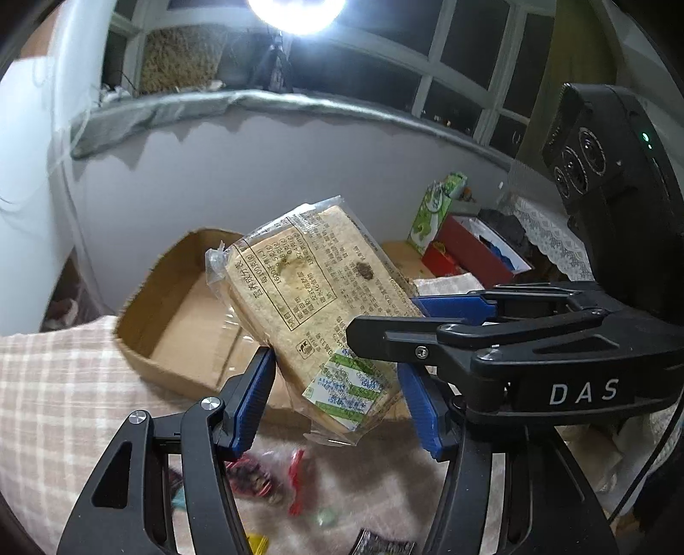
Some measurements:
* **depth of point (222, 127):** 0.47 m
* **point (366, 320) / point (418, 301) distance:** 0.05 m
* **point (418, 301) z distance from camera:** 0.14 m
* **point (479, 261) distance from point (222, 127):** 0.78 m
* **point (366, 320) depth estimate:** 0.10 m
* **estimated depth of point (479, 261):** 0.71 m
